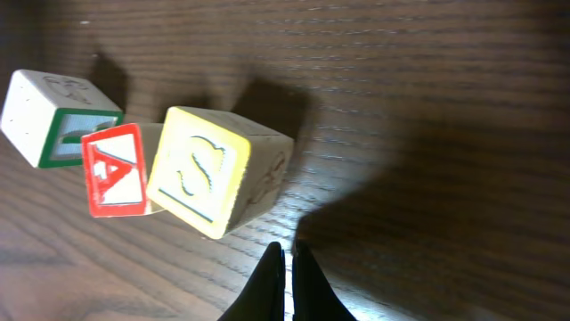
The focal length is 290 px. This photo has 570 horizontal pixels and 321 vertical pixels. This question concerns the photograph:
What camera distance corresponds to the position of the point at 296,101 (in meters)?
0.099

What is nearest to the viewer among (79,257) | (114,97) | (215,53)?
(215,53)

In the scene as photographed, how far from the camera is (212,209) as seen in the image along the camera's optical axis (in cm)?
7.8

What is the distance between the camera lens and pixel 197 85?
0.379ft

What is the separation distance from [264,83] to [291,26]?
0.83 inches

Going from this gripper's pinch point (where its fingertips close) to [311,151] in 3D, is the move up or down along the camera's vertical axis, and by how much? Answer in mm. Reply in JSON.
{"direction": "up", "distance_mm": 38}

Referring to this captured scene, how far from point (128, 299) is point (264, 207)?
9.9 centimetres

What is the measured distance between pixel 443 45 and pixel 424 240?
56mm

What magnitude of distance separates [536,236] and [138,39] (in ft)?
0.518

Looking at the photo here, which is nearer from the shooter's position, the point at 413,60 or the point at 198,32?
the point at 413,60

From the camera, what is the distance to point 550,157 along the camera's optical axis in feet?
0.239

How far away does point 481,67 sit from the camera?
7.7cm

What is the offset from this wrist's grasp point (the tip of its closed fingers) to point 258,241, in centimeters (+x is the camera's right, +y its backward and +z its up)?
(-0.9, -1.4, 0.4)

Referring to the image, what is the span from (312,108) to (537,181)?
0.065m

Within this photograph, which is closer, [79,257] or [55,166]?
[55,166]

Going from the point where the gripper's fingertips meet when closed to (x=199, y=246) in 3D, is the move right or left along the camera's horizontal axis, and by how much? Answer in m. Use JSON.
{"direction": "left", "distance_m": 0.034}

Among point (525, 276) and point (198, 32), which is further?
point (198, 32)

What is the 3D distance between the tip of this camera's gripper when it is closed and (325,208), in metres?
0.024

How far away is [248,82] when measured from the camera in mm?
106

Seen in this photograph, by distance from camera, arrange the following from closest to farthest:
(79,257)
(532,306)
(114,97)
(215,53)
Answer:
(532,306) → (215,53) → (114,97) → (79,257)

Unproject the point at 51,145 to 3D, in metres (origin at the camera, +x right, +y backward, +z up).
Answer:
(-0.092, -0.114, 0.005)

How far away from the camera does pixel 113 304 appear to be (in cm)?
14.6

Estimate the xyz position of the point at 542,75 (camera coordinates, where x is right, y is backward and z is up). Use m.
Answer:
(0.066, -0.072, 0.021)

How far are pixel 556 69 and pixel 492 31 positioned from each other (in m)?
0.018

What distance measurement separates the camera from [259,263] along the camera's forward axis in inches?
3.02

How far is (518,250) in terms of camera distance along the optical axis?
0.077m

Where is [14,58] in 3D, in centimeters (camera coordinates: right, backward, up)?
(-15.5, -16.7, 5.9)
